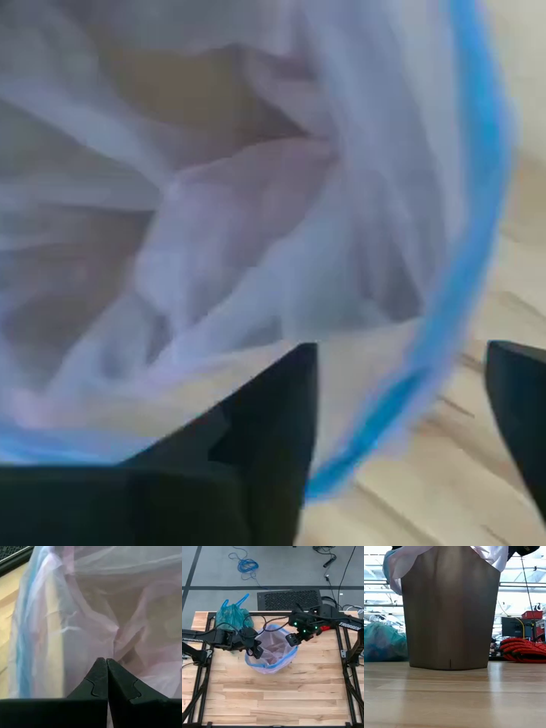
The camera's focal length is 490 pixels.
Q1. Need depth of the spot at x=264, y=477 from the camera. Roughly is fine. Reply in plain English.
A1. Its depth is about 7 cm.

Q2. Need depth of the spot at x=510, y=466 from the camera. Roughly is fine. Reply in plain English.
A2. Its depth is about 38 cm.

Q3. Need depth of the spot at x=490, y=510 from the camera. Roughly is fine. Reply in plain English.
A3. Its depth is about 39 cm.

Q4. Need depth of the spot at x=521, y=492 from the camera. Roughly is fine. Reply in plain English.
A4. Its depth is about 38 cm.

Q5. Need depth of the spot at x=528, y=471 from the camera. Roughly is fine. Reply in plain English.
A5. Its depth is about 8 cm.

